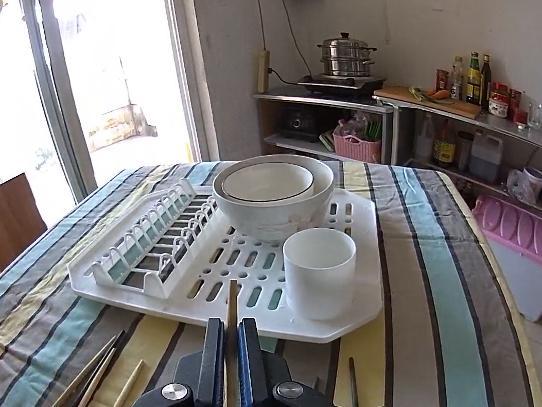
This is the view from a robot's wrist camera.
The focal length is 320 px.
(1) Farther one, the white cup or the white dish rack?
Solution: the white dish rack
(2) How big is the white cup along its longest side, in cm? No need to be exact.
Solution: approx. 9 cm
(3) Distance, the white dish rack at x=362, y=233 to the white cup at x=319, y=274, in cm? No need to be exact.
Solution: approx. 17 cm
